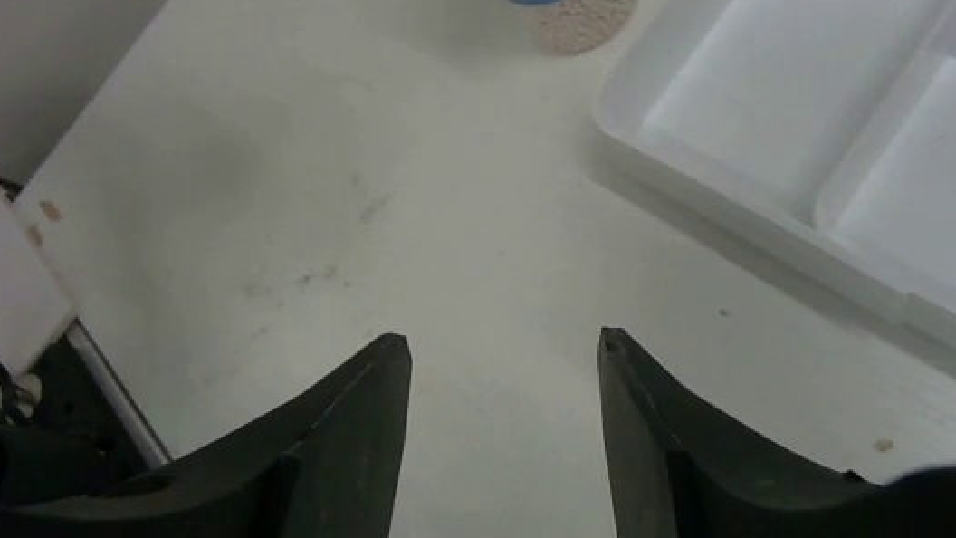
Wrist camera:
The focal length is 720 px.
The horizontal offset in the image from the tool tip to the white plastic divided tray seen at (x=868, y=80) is fourteen centimetres right.
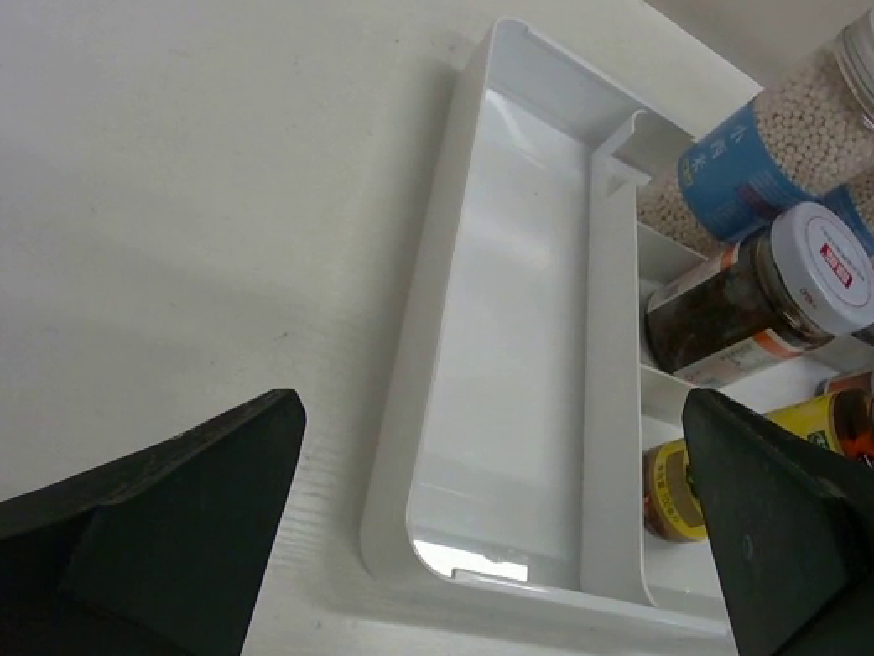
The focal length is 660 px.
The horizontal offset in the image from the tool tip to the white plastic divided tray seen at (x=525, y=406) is one centimetre right.
